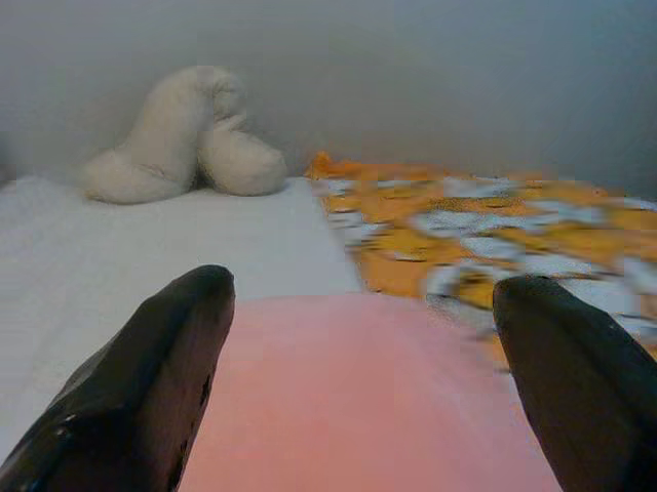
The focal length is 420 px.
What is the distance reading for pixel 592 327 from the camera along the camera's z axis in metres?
0.073

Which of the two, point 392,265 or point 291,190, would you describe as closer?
point 392,265

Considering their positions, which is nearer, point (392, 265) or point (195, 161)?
point (392, 265)

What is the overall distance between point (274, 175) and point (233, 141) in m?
0.121

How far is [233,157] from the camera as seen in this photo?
0.956m

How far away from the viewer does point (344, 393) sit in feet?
0.708

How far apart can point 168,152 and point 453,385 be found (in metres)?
0.887

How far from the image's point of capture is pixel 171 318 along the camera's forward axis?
7.2 centimetres

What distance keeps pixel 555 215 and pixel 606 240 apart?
12.7 centimetres

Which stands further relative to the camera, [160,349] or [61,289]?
[61,289]

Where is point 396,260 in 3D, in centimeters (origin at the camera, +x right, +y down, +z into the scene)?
(10.4, 2.2, 65.9)

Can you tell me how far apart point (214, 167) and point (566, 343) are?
38.38 inches

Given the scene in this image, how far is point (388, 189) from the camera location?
40.32 inches

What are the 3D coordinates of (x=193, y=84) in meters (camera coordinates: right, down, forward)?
(-0.306, -0.363, 0.930)

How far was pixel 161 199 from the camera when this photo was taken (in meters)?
0.943

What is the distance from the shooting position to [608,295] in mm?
552

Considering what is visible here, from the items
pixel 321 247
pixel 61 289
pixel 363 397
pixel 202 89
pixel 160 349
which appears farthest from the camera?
pixel 202 89

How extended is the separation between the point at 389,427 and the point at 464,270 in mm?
463

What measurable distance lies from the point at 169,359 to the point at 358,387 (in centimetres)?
16.8

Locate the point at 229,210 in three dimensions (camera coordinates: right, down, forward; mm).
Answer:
(-213, -76, 882)

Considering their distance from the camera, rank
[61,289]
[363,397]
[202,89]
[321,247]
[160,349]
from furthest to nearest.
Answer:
[202,89] > [321,247] > [61,289] > [363,397] > [160,349]

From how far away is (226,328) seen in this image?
0.340 feet

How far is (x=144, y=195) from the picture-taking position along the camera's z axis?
92.3 centimetres
